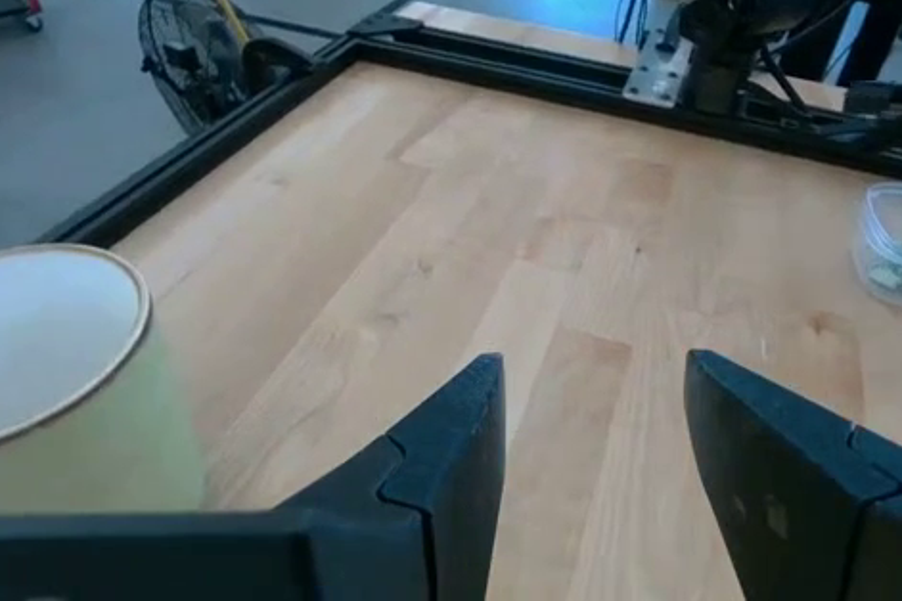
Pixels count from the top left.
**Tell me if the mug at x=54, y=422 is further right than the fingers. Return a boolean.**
false

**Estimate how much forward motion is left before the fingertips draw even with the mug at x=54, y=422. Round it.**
7 cm

